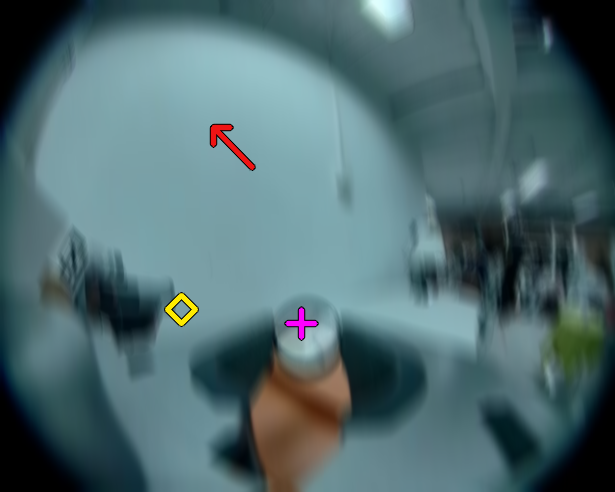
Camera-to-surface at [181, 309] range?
12.0 inches
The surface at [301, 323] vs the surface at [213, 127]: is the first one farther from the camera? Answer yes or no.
No
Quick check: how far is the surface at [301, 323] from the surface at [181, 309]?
16.4 inches
